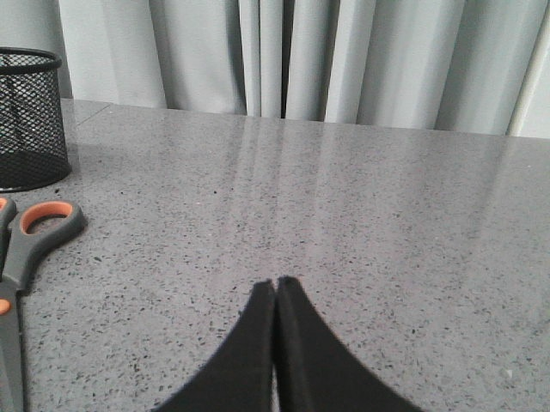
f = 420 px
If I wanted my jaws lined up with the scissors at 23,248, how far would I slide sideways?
My estimate is 14.9cm to the left.

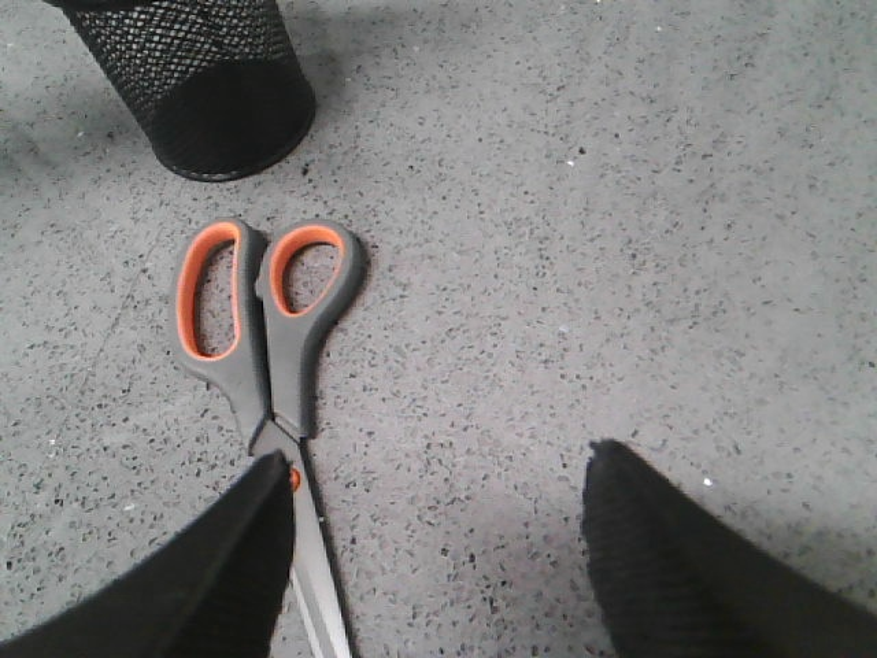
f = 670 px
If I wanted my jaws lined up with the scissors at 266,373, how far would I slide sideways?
My estimate is 6.5cm to the left.

